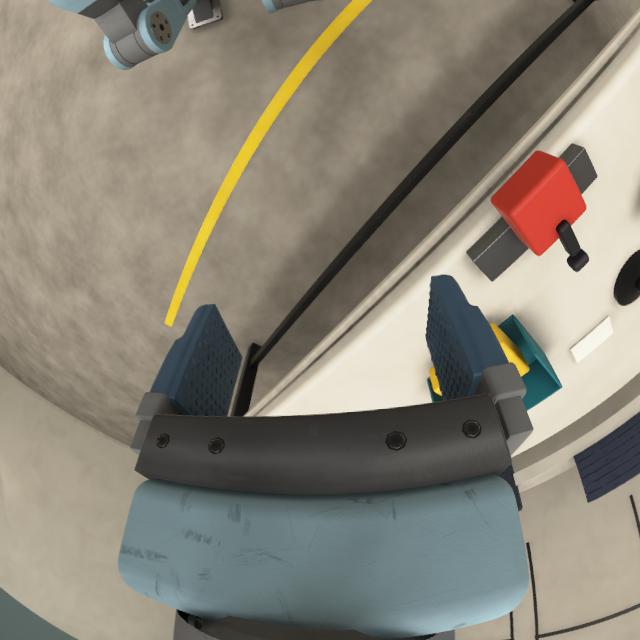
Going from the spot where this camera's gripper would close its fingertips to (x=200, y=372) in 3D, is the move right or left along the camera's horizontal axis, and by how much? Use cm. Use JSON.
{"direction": "left", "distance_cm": 5.0}

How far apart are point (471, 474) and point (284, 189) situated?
112.4 centimetres

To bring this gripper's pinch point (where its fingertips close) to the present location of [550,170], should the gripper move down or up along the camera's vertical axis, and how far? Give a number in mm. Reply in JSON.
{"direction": "up", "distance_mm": 143}

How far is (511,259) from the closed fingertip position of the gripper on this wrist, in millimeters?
307

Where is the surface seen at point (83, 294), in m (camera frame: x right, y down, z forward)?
(-1.496, -0.161, 1.387)

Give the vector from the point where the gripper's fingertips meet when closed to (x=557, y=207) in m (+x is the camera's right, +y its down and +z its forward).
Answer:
(0.238, -0.115, 0.074)

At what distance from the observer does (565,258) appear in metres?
0.319

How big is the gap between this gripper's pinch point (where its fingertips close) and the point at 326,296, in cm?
123.5

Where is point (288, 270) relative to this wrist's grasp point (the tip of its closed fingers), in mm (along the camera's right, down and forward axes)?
(-143, -222, 1140)

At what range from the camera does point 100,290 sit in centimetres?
136.5

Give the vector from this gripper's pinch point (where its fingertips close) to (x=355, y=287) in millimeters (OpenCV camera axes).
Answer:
(162, -151, 1189)

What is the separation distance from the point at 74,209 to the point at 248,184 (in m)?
0.982

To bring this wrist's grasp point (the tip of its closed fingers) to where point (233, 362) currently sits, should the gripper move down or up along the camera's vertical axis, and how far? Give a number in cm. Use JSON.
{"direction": "down", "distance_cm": 2.0}

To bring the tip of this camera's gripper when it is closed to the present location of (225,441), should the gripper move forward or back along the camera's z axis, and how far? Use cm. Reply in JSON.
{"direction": "back", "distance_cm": 6.7}

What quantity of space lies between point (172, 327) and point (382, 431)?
5.646 ft

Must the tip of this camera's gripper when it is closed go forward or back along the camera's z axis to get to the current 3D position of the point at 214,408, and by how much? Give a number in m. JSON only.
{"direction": "back", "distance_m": 0.020}

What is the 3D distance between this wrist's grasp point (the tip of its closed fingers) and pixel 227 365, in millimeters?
51

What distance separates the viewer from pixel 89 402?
238.9 centimetres

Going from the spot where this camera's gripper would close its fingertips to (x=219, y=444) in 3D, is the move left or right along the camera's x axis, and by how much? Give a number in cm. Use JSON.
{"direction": "left", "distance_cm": 2.7}

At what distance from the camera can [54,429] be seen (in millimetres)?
2499
